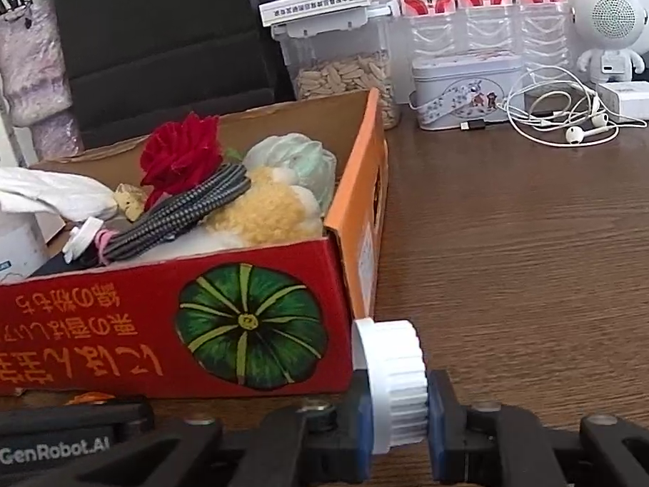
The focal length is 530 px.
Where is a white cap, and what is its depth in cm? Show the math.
Position in the image: (384, 348)
Endpoints: (370, 386), (425, 374)
Size in pixels = √((425 − 370)² + (386 − 374)²) = 56 px
Physical size ≈ 1.4 cm
Distance from the camera = focal length × physical size ÷ size in pixels = 530 × 1.4 ÷ 56 = 13.2 cm
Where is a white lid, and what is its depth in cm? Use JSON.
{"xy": [479, 62], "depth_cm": 47.3}
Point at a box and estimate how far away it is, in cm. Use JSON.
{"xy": [86, 329], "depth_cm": 19.4}
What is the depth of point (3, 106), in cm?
51.5
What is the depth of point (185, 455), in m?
0.075
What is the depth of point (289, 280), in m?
0.180
